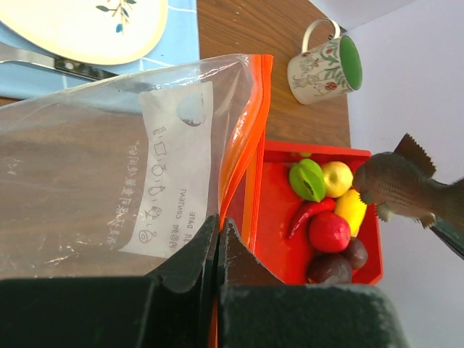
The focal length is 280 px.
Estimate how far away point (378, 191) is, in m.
0.292
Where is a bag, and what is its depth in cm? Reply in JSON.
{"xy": [118, 164], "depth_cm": 27.2}
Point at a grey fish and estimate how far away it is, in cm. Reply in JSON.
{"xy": [394, 180], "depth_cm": 27.8}
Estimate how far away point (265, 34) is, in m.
0.523
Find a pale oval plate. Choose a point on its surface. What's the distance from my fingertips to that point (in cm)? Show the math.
Where the fingertips would meet: at (221, 223), depth: about 14.8 cm
Pale oval plate: at (94, 32), depth: about 28.9 cm
Forward = object depth - fingertip depth = 28.9 - 14.8 = 14.1 cm
Right of the fingertips: about -13.9 cm
Down from the fingertips: about -17.4 cm
Total distance = sqrt(forward^2 + right^2 + down^2) = sqrt(14.1^2 + (-13.9)^2 + (-17.4)^2) = 26.4 cm
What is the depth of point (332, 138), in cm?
68.5
